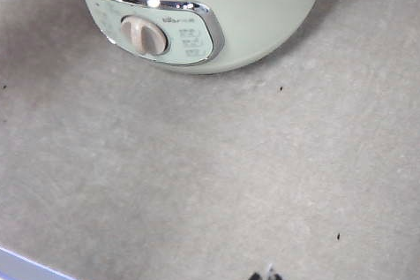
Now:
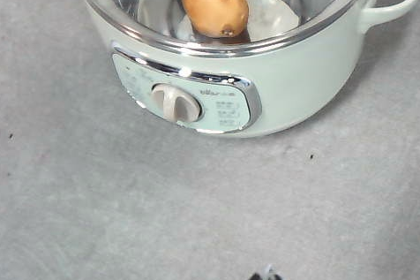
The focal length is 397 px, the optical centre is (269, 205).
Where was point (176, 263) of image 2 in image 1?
[158, 191]
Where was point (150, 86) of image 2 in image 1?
[119, 20]
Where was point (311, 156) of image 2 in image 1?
[281, 88]
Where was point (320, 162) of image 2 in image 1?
[289, 93]
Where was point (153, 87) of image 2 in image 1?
[122, 20]
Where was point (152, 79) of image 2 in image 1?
[120, 13]
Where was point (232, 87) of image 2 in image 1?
[191, 12]
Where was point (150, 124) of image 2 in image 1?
[130, 69]
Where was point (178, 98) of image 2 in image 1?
[144, 28]
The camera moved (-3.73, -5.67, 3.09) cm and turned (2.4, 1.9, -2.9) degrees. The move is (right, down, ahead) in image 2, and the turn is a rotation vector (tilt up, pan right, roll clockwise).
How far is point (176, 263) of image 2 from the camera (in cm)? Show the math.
In image 1: (158, 191)
Lens distortion: small
Without the rotation = (158, 191) rotated by (-2.4, -1.9, 2.9) degrees = (144, 202)
Shift in y = 202 - 263 = -61 px
Pixels from centre = 202 - 205 = -3 px
Depth = (focal length * move down - pixels from centre * move ahead) / shift = (397 * (-5.67) - (-3) * 3.09) / (-61) = (-2250.99 - (-9.27)) / (-61) = -2241.72 / (-61) = 36.7 cm
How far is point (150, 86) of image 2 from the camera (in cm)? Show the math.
In image 1: (119, 20)
Lens distortion: small
Without the rotation = (119, 20) rotated by (-2.4, -1.9, 2.9) degrees = (116, 30)
Shift in y = 30 - 86 = -56 px
Pixels from centre = 30 - 205 = -175 px
Depth = (focal length * move down - pixels from centre * move ahead) / shift = (397 * (-5.67) - (-175) * 3.09) / (-56) = (-2250.99 - (-540.75)) / (-56) = -1710.24 / (-56) = 30.5 cm
